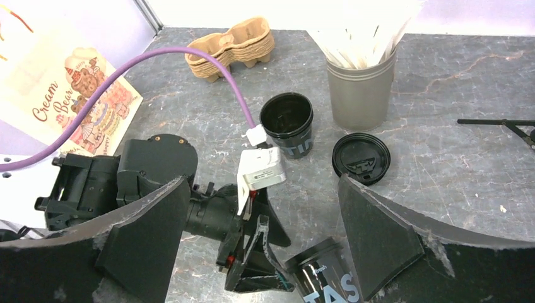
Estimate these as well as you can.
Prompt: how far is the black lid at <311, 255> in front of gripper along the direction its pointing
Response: About 0.035 m along the axis.

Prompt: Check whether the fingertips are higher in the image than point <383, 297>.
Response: Yes.

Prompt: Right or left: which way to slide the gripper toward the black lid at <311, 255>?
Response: Should be right.

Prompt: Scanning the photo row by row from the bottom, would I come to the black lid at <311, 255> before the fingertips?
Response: Yes.

